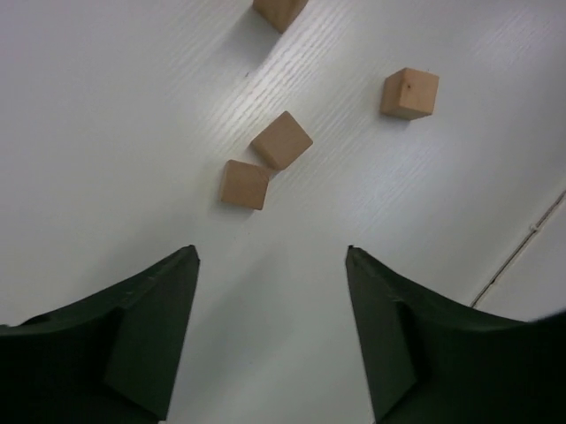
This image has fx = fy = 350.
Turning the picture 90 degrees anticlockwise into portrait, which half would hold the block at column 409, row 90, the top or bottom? top
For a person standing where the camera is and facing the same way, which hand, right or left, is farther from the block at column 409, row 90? left
